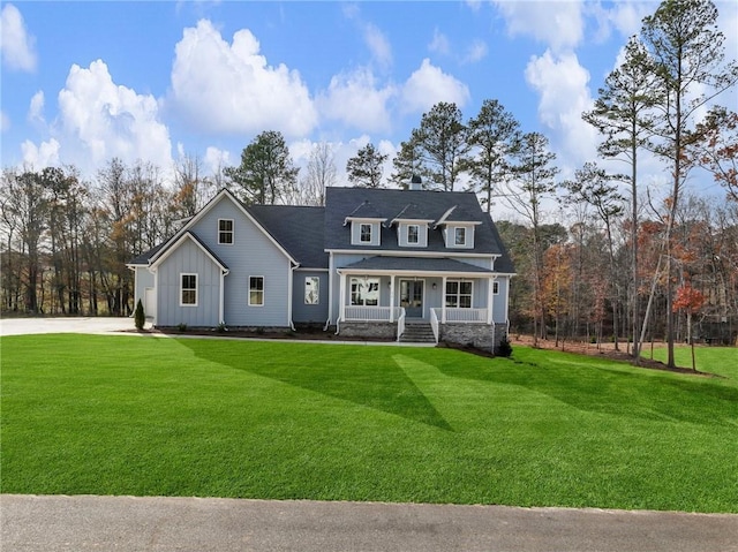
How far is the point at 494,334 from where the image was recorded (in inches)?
765

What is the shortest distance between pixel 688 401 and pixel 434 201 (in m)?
16.7

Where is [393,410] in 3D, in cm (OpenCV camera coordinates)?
(42, 227, 708)

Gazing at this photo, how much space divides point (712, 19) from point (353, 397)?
1900 cm

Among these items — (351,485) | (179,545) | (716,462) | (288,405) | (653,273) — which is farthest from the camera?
(653,273)

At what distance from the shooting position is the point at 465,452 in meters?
5.47

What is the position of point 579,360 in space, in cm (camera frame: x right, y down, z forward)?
(901, 360, 1803)

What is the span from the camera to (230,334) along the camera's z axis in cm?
1794

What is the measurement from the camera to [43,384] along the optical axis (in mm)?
7910

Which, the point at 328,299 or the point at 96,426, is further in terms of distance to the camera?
the point at 328,299

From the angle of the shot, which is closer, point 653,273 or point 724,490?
point 724,490

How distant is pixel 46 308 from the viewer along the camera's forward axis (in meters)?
33.8

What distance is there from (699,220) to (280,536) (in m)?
36.9

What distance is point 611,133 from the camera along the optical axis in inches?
737

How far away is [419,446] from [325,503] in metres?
1.74

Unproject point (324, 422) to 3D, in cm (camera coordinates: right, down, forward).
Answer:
(-67, 222, 638)

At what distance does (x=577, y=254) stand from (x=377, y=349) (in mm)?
25070

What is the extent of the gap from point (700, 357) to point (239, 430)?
2461 cm

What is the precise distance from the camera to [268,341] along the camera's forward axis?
1602 cm

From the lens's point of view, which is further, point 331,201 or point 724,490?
point 331,201

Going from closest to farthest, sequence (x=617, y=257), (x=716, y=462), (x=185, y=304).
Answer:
(x=716, y=462) < (x=185, y=304) < (x=617, y=257)

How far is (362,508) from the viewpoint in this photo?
165 inches

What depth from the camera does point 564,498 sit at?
450 centimetres
